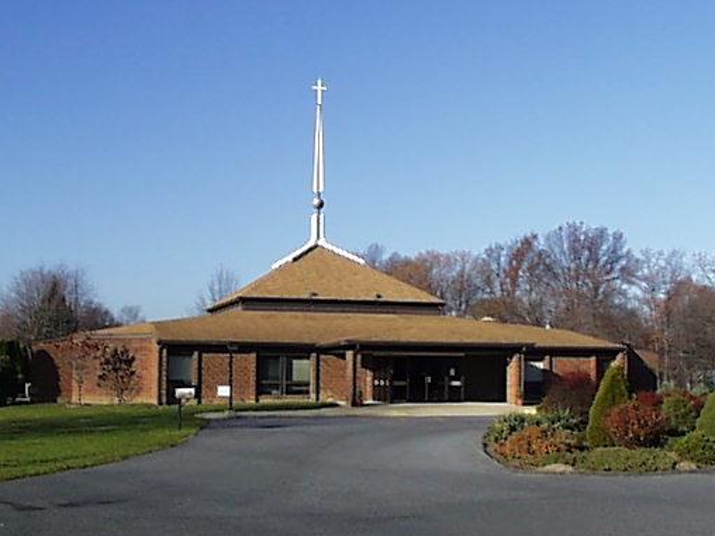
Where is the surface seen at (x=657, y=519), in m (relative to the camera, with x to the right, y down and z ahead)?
(3.81, 3.20, 14.21)

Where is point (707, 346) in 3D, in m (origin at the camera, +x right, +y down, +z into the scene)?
(19.59, 4.42, 62.89)

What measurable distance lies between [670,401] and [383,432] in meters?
7.42

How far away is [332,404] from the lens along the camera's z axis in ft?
143

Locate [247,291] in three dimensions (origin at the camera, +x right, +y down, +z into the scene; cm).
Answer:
(-509, 110, 5154)

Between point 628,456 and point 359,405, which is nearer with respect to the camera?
point 628,456

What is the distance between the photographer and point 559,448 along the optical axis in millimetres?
21963

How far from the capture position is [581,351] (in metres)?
48.3

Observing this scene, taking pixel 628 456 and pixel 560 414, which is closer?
pixel 628 456

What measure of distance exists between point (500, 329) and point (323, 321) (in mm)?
7852

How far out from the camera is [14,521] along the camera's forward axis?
44.0ft

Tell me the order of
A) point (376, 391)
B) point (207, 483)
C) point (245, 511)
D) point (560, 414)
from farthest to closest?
point (376, 391), point (560, 414), point (207, 483), point (245, 511)

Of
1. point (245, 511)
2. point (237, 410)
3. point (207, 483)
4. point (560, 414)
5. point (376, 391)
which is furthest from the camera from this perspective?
point (376, 391)

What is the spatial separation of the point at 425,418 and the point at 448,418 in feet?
2.54

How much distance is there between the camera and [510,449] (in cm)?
2241

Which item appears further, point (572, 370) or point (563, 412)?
point (572, 370)

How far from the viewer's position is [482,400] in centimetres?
4785

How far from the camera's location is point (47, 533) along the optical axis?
492 inches

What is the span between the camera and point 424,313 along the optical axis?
53.6 meters

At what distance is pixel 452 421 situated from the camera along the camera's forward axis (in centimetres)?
3493

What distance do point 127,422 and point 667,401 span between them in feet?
51.9

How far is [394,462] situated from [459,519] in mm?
7699

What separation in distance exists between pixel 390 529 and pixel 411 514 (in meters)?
1.38
